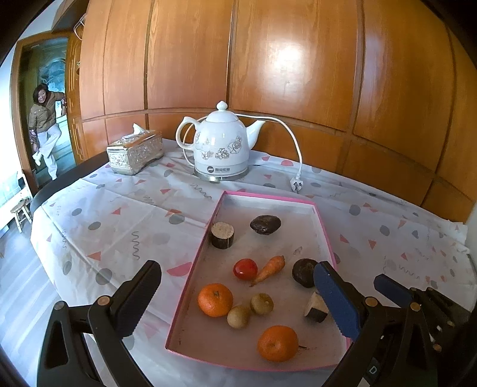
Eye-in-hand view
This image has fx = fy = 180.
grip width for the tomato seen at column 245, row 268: 3.1 cm.
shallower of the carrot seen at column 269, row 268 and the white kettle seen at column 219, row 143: The carrot.
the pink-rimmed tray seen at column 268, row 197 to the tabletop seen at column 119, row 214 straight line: 30.5 cm.
